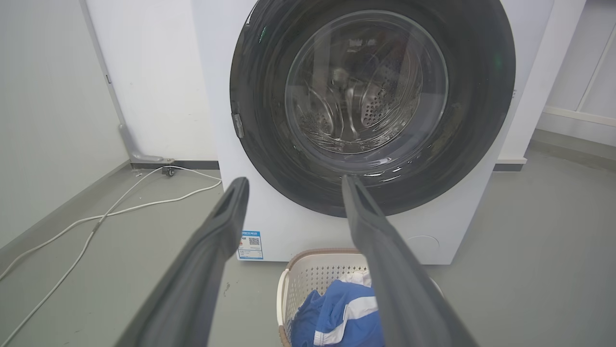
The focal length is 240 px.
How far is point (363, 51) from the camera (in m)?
0.435
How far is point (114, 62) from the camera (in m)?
0.981
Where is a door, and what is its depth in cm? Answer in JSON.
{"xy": [481, 96], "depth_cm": 40.1}
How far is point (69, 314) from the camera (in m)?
0.566
